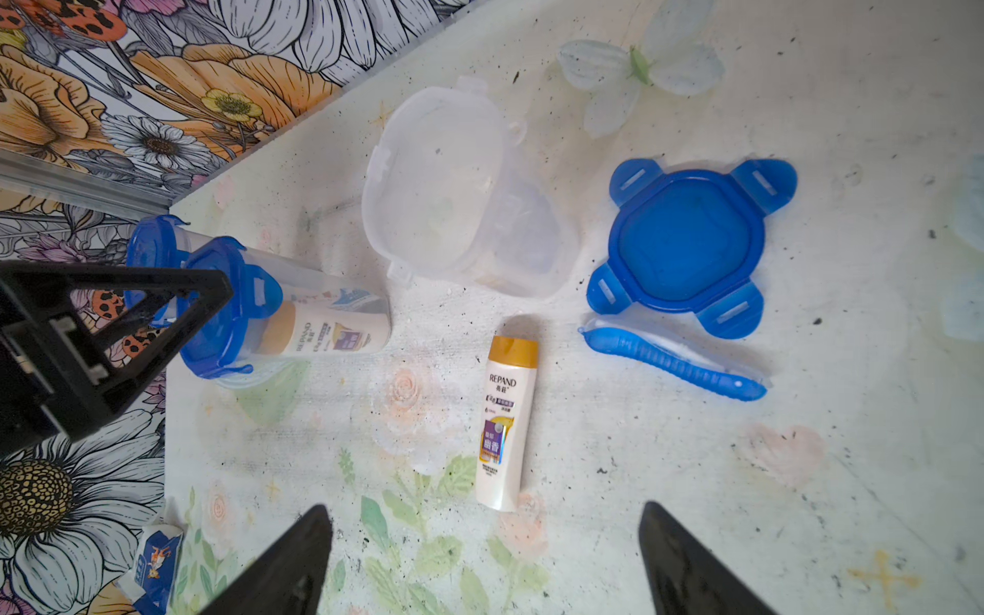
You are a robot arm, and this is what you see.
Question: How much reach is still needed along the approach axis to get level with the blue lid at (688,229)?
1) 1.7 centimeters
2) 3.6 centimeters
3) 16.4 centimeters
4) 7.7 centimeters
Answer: 3)

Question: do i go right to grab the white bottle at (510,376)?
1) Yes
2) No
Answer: 1)

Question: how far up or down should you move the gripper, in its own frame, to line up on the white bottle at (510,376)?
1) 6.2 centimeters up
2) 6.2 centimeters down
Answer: 2)

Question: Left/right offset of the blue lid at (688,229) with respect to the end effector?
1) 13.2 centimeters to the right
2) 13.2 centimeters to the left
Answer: 1)

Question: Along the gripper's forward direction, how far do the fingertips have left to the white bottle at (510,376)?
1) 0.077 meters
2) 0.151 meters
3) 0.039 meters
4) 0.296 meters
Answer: 2)

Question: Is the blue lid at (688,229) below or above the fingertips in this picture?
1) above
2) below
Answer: 1)

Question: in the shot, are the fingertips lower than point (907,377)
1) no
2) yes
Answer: 2)

